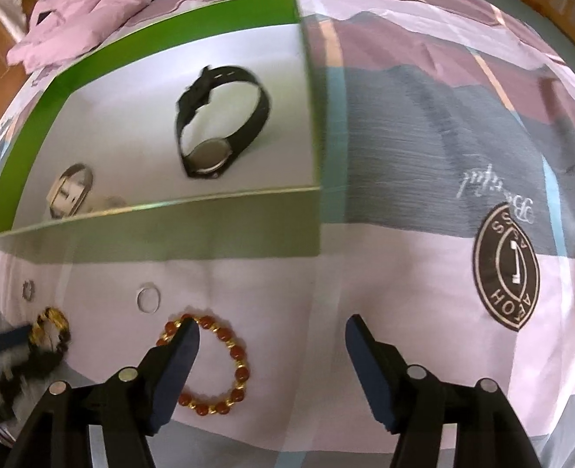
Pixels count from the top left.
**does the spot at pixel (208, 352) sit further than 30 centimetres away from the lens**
No.

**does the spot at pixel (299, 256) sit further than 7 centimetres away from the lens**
Yes.

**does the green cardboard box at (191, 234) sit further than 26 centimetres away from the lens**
No.

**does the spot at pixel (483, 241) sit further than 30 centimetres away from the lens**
No.

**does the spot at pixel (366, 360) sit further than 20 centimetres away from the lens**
No.

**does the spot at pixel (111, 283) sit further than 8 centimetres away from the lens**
Yes.

